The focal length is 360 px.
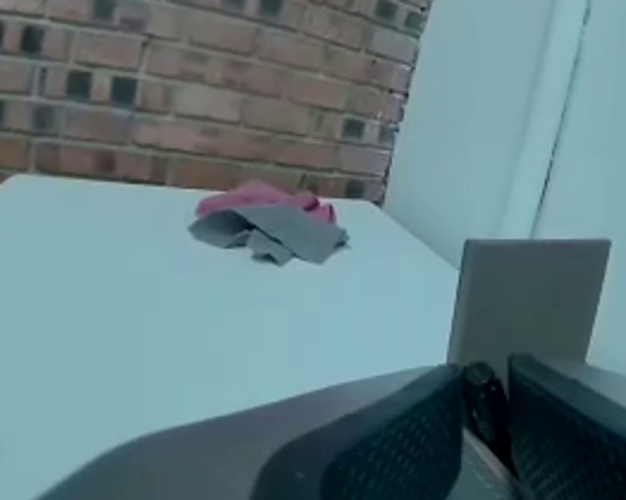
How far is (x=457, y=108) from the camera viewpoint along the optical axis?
52.0 cm

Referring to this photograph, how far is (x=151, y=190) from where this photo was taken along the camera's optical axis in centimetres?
58.5

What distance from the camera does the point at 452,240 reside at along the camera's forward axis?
0.532 meters

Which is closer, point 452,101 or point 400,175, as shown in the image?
point 452,101

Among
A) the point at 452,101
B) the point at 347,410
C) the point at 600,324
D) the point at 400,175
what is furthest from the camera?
the point at 400,175

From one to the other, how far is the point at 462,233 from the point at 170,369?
41.0 centimetres

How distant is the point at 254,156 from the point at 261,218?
10.91 inches

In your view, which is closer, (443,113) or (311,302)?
(311,302)

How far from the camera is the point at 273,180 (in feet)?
2.342

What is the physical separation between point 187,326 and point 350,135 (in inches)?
19.96

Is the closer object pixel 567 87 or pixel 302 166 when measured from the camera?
pixel 567 87

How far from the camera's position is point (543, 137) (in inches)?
12.86

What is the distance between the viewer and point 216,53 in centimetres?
59.8

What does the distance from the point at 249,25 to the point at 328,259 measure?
43.2 centimetres

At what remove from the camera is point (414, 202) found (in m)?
0.649

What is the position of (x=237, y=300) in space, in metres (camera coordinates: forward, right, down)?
(0.363, -0.070, 0.046)

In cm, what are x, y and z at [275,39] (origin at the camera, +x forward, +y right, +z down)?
(60.4, -8.8, -35.9)

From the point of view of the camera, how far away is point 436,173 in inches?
22.83

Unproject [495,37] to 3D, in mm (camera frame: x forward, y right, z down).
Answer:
(425, 245, -317)

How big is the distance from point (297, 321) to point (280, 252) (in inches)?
4.36

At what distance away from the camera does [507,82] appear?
1.323 feet

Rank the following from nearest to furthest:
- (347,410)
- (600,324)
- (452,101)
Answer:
(347,410) → (600,324) → (452,101)

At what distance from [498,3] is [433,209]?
357 millimetres
